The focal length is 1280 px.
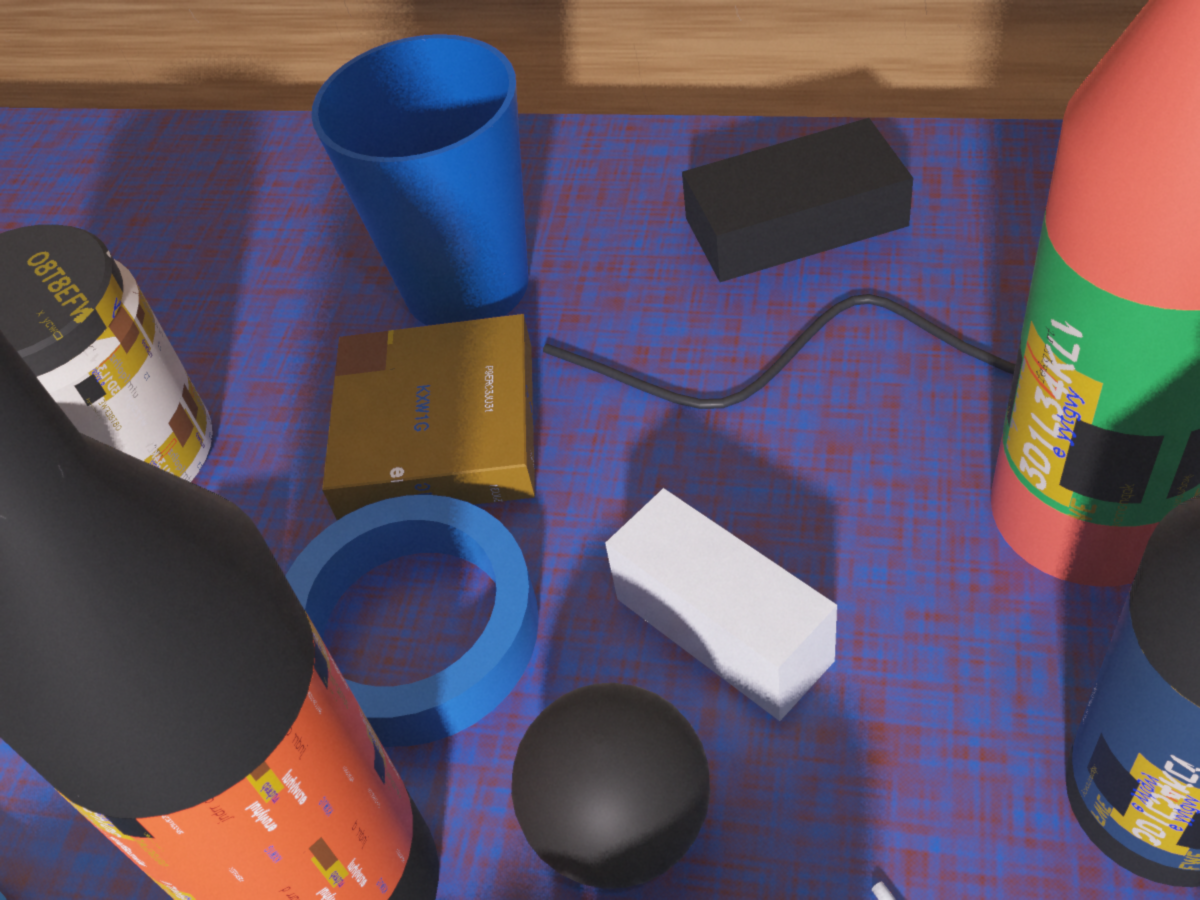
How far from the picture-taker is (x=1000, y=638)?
0.481 m

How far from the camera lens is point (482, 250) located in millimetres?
579

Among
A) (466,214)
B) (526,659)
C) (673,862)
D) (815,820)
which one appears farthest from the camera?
(466,214)

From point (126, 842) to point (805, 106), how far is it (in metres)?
0.593

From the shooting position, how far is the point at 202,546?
291 millimetres

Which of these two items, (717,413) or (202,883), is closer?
(202,883)

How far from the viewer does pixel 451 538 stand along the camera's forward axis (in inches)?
20.66

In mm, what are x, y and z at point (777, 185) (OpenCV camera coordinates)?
(85, -127, 612)

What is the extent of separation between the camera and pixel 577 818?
39.7 cm

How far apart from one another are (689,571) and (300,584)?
15.7cm

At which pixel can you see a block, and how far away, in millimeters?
(797, 199), 604 millimeters

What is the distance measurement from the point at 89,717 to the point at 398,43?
0.385 metres

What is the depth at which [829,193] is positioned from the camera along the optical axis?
1.983 ft

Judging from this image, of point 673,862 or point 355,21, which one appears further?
point 355,21

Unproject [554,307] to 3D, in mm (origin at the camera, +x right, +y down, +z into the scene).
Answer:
(-22, -69, 622)

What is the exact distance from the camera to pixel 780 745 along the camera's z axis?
0.465 metres

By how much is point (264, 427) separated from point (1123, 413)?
374 mm

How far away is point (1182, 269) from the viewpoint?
0.363 metres
